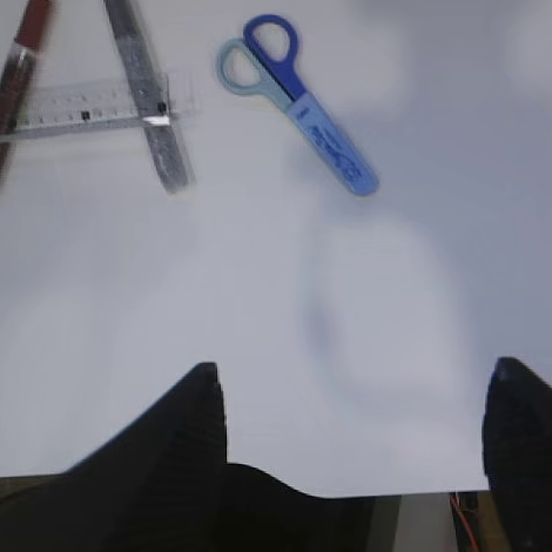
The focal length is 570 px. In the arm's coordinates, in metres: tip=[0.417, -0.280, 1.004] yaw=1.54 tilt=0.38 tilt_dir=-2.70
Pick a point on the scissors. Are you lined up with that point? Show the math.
Scissors: at (280, 83)
Where the gripper would land: (411, 265)
Offset right in the image ≈ -0.078 m
Offset up in the image ≈ 0.108 m
Image right, in the arm's axes = (cos(yaw), sin(yaw)) = (cos(1.54), sin(1.54)) = (0.031, 1.000)
Image up, in the arm's axes = (-sin(yaw), cos(yaw)) = (-1.000, 0.031)
Move = offset right × image right + offset up × image up = -0.078 × (0.031, 1.000) + 0.108 × (-1.000, 0.031) = (-0.110, -0.075) m
New position = tip + move = (0.417, -0.280) + (-0.110, -0.075) = (0.307, -0.355) m
Distance to move = √((-0.110)² + (-0.075)²) = 0.133 m
Lined up (within 0.02 m)? 0.133 ≥ 0.02, so no
